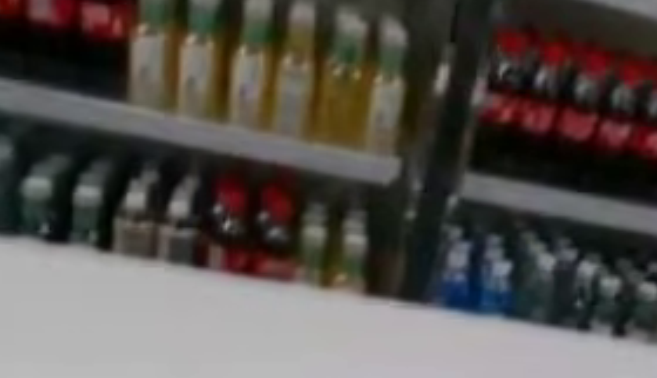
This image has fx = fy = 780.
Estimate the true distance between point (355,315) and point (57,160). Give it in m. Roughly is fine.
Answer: 1.0
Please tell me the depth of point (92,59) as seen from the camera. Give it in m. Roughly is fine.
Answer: 1.3
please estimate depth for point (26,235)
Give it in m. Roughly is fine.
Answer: 1.3
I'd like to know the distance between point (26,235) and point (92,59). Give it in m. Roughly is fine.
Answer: 0.3
